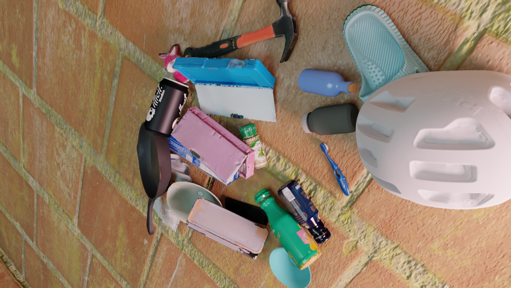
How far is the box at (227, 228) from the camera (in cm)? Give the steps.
Edges: (190, 210), (264, 244)
Actual size across the line of sight ≈ 21.9 cm
Apparent size = sqrt((264 - 190)^2 + (244 - 210)^2) = 81 px
Focal length ≈ 370 px
Distance = focal length * actual size / apparent size = 370 * 21.9 / 81 = 100.0 cm
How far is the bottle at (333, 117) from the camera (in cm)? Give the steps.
Edges: (301, 121), (357, 116)
Actual size across the line of sight ≈ 11.6 cm
Apparent size = sqrt((357 - 301)^2 + (121 - 116)^2) = 56 px
Distance = focal length * actual size / apparent size = 370 * 11.6 / 56 = 76.6 cm
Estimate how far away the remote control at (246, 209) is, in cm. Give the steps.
Edges: (224, 203), (267, 218)
Actual size across the line of sight ≈ 12.7 cm
Apparent size = sqrt((267 - 224)^2 + (218 - 203)^2) = 46 px
Distance = focal length * actual size / apparent size = 370 * 12.7 / 46 = 102.2 cm
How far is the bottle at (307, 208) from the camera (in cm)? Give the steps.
Edges: (285, 184), (325, 241)
Actual size across the line of sight ≈ 16.5 cm
Apparent size = sqrt((325 - 285)^2 + (241 - 184)^2) = 70 px
Distance = focal length * actual size / apparent size = 370 * 16.5 / 70 = 87.2 cm
